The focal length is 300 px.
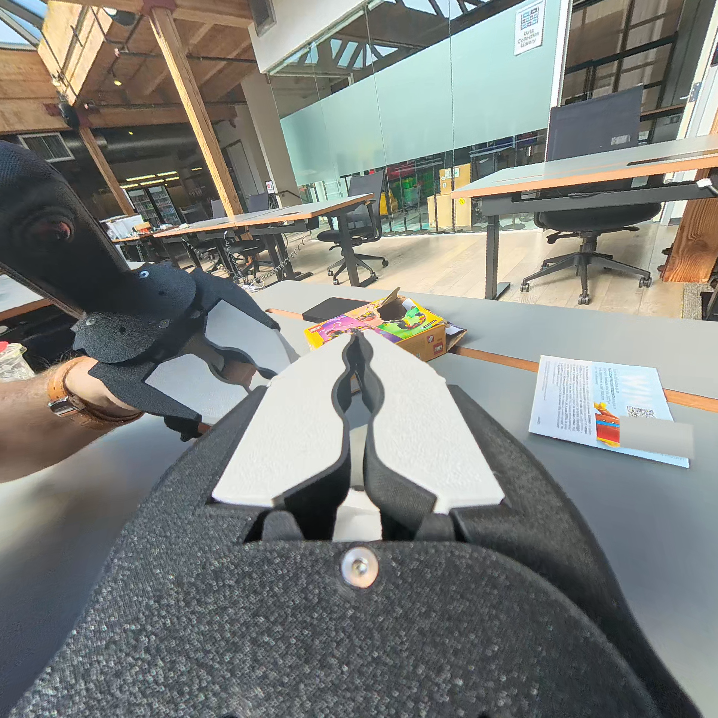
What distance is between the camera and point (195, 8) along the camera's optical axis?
353.0 cm

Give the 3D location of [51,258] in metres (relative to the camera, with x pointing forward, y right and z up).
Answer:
(0.141, -0.144, 0.047)

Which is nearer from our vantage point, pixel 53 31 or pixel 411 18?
pixel 411 18

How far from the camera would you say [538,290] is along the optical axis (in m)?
2.078

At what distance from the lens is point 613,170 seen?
1.134m

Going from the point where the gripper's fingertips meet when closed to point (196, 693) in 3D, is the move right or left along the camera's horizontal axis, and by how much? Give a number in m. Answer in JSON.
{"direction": "left", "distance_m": 0.020}

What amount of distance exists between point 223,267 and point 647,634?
530.5 centimetres

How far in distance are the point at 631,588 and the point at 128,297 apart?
1.128ft

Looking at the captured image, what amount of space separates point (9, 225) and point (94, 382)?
12.2cm

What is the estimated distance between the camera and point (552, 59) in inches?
102.29

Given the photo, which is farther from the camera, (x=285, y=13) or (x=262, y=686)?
(x=285, y=13)

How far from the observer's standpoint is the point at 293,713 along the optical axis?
36mm

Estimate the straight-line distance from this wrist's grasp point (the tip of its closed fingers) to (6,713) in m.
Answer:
0.312

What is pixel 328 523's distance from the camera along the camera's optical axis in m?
0.232

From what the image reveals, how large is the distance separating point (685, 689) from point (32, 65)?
28.309 feet

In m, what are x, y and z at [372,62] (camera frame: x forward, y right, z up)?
(3.488, 0.158, 3.432)

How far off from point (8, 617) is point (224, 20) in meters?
5.970

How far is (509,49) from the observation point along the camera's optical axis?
2.729 m

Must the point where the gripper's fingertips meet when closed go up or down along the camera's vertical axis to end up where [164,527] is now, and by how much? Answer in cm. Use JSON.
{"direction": "down", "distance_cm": 4.2}

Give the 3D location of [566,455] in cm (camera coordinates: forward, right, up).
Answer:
(25.1, 17.3, -8.1)

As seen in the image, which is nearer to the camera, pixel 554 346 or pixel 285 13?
pixel 554 346

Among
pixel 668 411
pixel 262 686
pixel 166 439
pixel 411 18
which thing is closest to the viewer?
pixel 262 686

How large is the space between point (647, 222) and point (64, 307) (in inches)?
161.56

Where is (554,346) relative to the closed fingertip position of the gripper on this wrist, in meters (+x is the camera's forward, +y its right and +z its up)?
(0.236, 0.247, 0.006)

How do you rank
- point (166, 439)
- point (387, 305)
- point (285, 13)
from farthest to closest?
point (285, 13), point (387, 305), point (166, 439)

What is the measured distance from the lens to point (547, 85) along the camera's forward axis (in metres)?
2.691

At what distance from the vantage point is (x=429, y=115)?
3.405 m
